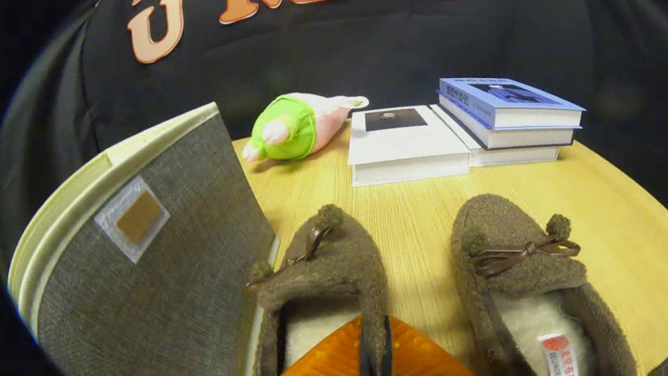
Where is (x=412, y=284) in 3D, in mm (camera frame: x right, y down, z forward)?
(62, 90, 195)

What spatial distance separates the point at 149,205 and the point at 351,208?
231 millimetres

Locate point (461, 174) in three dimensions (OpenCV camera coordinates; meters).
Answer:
(0.167, -0.023, 0.323)

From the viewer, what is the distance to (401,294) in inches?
7.43

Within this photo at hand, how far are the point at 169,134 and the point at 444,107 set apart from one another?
50.5 cm

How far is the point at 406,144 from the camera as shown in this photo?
35.4 cm

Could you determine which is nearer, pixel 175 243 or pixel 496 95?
pixel 175 243

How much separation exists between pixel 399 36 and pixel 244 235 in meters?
0.644

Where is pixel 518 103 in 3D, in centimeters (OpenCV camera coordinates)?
(22.9, -13.2, 26.5)

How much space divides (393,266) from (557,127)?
305 millimetres

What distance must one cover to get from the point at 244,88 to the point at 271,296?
0.679 metres

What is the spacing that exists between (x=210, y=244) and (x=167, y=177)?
2.15 inches

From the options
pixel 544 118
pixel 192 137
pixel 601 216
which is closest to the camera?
pixel 192 137

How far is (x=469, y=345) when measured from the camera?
0.133 meters

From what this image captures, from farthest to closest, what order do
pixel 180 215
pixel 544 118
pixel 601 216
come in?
pixel 544 118 > pixel 601 216 > pixel 180 215

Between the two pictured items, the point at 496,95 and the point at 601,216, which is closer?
the point at 601,216

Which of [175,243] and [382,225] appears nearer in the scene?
[175,243]

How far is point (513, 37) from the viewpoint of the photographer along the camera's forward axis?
0.504 meters

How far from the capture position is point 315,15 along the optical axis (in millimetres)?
536

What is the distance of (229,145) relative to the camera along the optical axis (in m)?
0.194

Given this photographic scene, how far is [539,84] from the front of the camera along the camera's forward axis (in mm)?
541

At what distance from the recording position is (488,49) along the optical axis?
1.778 ft

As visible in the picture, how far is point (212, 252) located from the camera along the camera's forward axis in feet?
0.482
